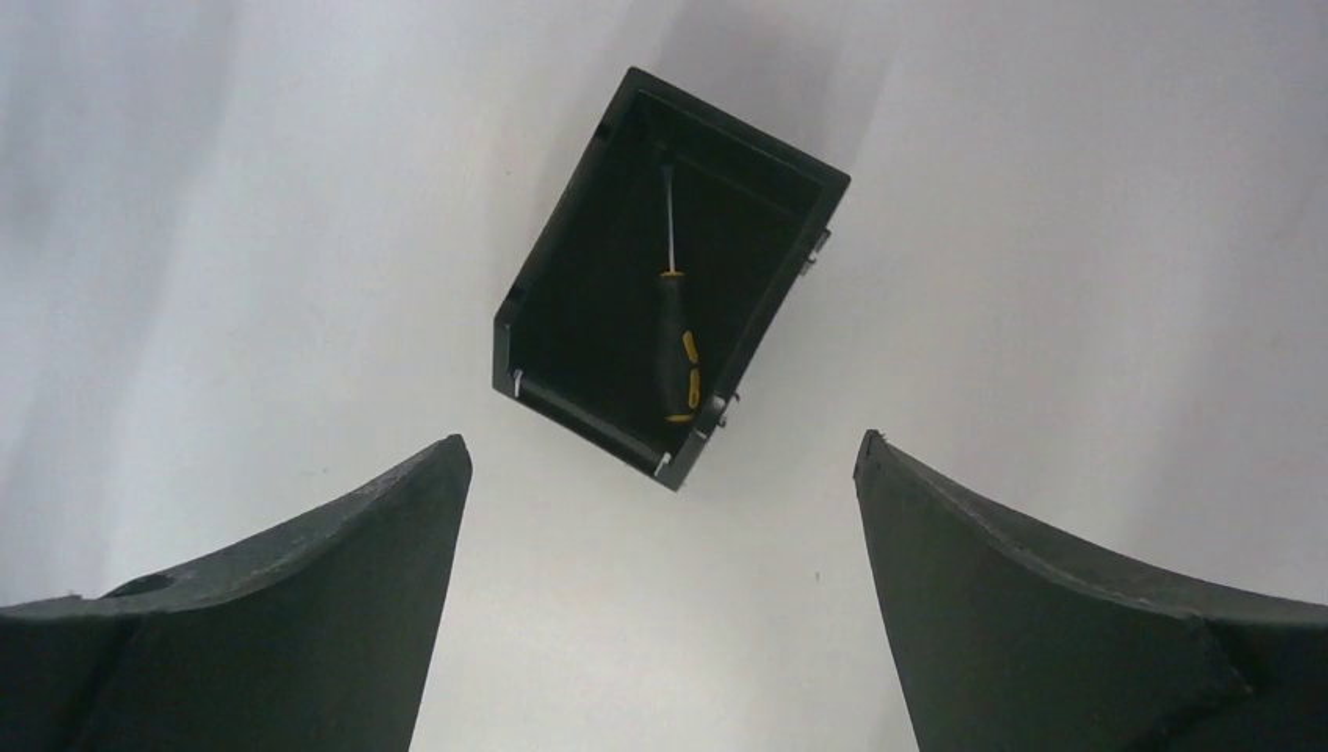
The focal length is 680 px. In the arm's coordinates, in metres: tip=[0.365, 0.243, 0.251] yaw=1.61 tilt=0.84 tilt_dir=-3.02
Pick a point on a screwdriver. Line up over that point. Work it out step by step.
Screwdriver: pixel (675, 348)
Where the gripper would land: (706, 384)
Gap right in the picture ~ -0.018 m
Gap up in the picture ~ 0.021 m
Picture right, in the arm's axes = (cos(yaw), sin(yaw)) = (cos(1.61), sin(1.61)) = (-0.039, 0.999)
Picture up, in the arm's axes = (-sin(yaw), cos(yaw)) = (-0.999, -0.039)
Move = gap right * picture right + gap up * picture up = -0.018 * (-0.039, 0.999) + 0.021 * (-0.999, -0.039) = (-0.020, -0.019) m
Goal = tip + move = (0.365, 0.243) + (-0.020, -0.019) = (0.345, 0.224) m
Length of the move = sqrt((-0.020)**2 + (-0.019)**2) = 0.028 m
Lined up to begin with (within 0.02 m)? 0.028 >= 0.02, so no
